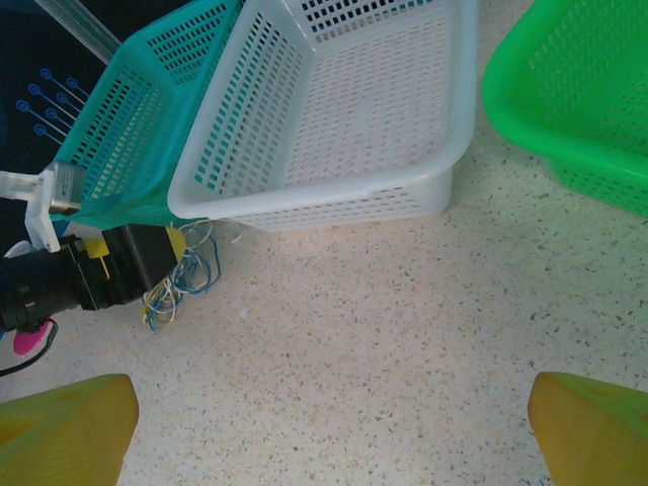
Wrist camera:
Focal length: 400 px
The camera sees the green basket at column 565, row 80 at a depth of twenty-eight centimetres.
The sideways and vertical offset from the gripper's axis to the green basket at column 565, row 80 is seventeen centimetres to the right and five centimetres up.
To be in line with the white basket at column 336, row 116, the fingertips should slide one centimetre to the right.
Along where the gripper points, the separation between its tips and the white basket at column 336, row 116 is forty centimetres.
